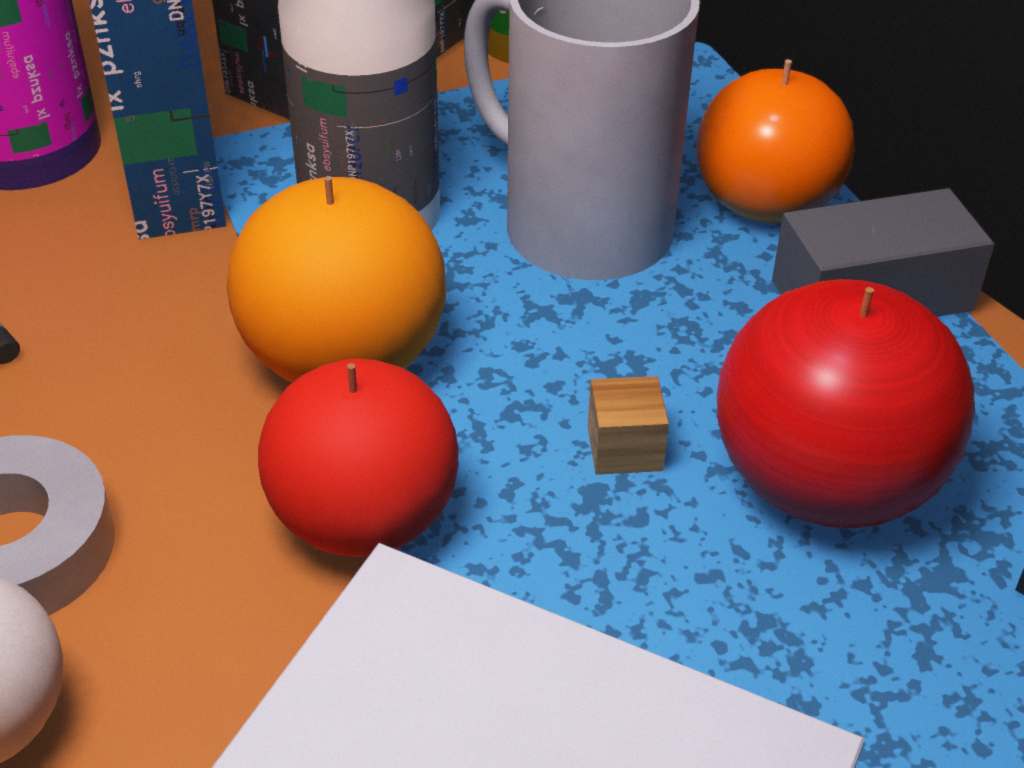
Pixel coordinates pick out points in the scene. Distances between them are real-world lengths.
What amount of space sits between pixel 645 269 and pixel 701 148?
0.183 ft

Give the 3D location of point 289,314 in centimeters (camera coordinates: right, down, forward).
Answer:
(-7.5, -2.3, 48.8)

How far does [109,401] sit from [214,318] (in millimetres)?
57

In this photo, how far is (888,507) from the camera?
1.490ft

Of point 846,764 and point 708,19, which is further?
point 708,19

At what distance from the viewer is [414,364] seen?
54.6 centimetres

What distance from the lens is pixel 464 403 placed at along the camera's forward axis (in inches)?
20.89

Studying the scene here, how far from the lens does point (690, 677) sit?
16.24 inches

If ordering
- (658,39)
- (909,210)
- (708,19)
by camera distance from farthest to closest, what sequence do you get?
(708,19) > (909,210) > (658,39)

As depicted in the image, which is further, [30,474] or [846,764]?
[30,474]

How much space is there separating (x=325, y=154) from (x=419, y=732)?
0.253m

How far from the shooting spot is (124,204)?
61.9 cm

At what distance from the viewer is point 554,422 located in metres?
0.524

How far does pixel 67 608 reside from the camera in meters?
0.462

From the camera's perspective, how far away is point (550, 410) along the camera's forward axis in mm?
529

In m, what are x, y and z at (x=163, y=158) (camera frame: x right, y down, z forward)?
(-0.139, -0.090, 0.578)

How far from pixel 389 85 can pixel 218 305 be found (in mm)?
110

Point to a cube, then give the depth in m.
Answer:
(627, 425), 0.490 m
